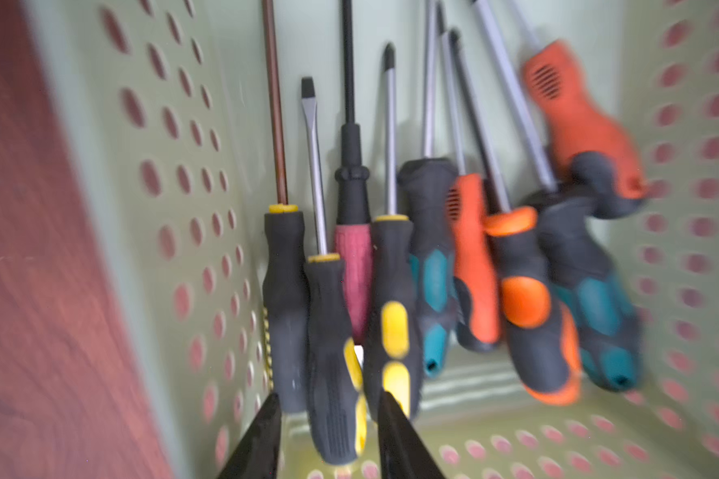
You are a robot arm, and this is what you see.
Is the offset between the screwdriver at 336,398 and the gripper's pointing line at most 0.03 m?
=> Yes.
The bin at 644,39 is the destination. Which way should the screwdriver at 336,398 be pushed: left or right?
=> Right.
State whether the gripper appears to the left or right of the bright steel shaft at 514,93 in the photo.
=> Left.
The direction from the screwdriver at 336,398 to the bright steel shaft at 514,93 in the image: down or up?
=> Up.
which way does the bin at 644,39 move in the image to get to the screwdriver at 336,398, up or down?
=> Down.
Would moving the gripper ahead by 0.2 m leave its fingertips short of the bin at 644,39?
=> No.
